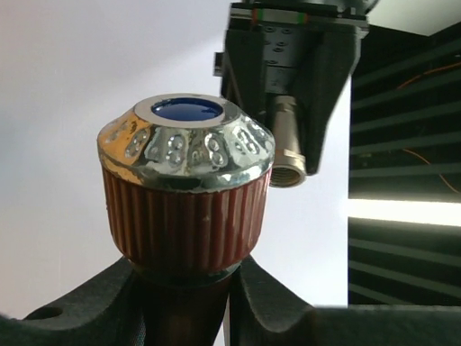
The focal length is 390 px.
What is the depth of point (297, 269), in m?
0.921
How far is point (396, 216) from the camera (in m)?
2.124
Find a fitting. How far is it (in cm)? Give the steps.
Location: (286, 148)
Edge pixels: (289, 96), (289, 186)
Apparent span = 186 − 96 = 90 px
True span ≈ 4.9 cm
Distance from the camera = focal length × true span / apparent span = 390 × 4.9 / 90 = 21.2 cm
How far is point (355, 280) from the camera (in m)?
2.516
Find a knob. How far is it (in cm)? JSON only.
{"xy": [186, 183], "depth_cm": 7.3}
